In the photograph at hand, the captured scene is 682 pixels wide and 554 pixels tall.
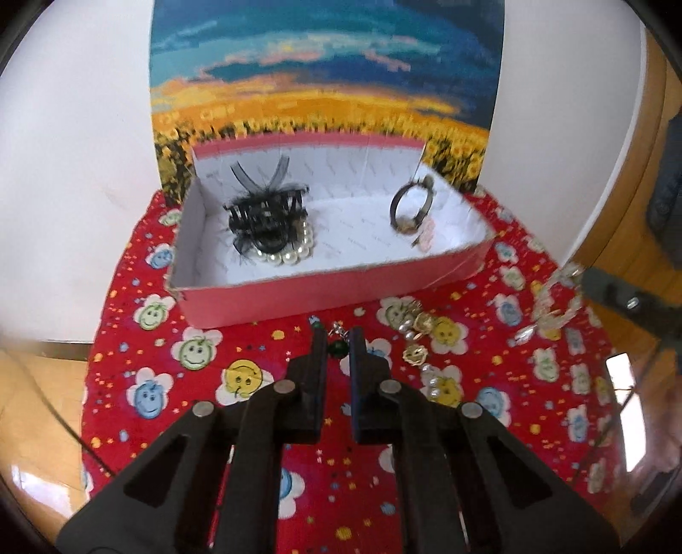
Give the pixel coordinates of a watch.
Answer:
[411,209]

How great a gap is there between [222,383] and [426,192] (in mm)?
313

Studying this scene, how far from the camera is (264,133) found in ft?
0.902

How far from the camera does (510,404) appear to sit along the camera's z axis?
6.02 inches

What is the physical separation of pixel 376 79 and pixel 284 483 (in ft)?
1.310

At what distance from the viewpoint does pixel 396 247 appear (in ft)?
0.868

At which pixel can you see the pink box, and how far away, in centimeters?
[298,294], 17.7 centimeters

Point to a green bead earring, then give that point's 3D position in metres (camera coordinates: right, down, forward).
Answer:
[339,347], at (0.001, 0.037, 0.125)

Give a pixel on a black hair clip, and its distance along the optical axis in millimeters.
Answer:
(264, 217), 214 millimeters

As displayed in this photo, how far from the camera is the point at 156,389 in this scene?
0.455 ft

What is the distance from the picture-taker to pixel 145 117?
241mm

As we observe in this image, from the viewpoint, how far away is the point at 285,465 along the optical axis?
0.123 meters

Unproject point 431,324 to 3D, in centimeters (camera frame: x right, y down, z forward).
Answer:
(7.8, 4.3, 20.3)

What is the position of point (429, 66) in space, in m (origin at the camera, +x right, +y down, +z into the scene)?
(0.125, -0.276, 0.253)

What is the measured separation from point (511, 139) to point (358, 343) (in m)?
0.551

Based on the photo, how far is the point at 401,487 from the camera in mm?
47

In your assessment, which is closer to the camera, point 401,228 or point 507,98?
point 401,228

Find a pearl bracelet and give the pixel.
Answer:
(294, 255)

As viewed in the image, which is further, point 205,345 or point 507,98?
point 507,98

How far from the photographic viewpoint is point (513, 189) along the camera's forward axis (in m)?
0.496

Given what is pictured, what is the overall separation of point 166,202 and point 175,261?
0.626 feet

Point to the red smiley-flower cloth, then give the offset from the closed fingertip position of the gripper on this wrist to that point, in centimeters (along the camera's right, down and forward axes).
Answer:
(205,383), offset (-8.9, 4.1, 2.0)

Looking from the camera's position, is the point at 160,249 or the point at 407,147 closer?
the point at 160,249
